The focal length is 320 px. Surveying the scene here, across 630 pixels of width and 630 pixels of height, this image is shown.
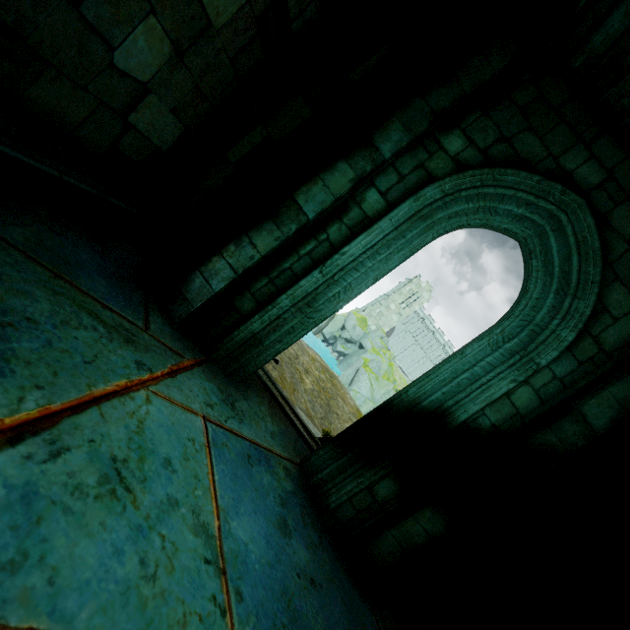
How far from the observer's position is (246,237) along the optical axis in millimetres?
3605

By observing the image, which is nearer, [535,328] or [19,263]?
[19,263]

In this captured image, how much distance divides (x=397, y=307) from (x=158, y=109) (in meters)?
56.6

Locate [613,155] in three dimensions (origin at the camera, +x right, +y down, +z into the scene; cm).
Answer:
(315, -169, 332)

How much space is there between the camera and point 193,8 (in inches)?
122

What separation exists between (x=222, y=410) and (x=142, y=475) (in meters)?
1.32

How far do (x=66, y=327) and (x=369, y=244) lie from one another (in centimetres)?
292

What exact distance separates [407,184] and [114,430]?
140 inches

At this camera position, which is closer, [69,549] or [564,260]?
[69,549]

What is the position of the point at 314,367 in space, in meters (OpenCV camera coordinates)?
(-0.02, 2.28, 13.61)

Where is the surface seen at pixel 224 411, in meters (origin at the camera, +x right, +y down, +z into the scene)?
(-0.96, 1.03, 3.36)

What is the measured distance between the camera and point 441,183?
3473 millimetres

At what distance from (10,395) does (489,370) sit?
4119mm

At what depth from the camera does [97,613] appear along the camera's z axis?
1398mm

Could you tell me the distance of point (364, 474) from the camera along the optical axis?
3.64m

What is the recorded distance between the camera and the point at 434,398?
3691 millimetres

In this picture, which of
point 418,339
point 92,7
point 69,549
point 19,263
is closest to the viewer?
point 69,549

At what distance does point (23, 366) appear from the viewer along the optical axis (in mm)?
1821

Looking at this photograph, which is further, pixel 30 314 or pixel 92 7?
pixel 92 7

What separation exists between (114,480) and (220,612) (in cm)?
102

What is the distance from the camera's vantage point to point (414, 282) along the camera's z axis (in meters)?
57.4

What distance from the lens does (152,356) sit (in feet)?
9.50

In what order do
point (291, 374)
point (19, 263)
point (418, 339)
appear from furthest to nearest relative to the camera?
1. point (418, 339)
2. point (291, 374)
3. point (19, 263)
